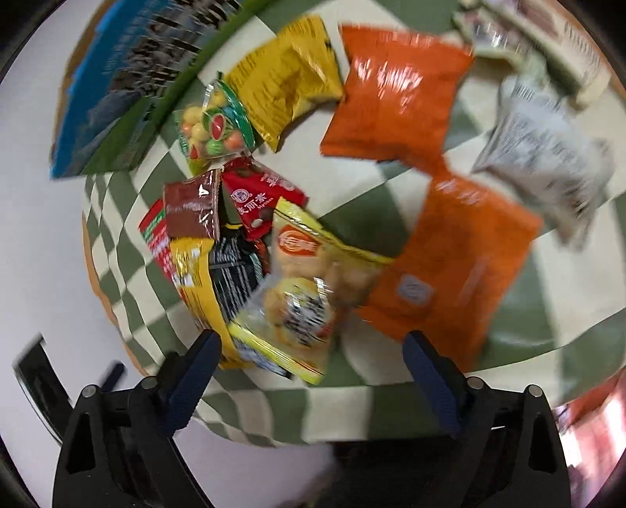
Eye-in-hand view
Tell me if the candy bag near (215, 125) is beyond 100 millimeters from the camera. yes
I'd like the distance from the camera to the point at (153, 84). around 16.5 centimeters
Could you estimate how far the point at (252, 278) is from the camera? around 19.0 centimeters
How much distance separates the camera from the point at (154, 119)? around 20.8 centimeters
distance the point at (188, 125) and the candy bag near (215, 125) around 3.5 centimeters
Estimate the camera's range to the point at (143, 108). around 18.1 centimeters
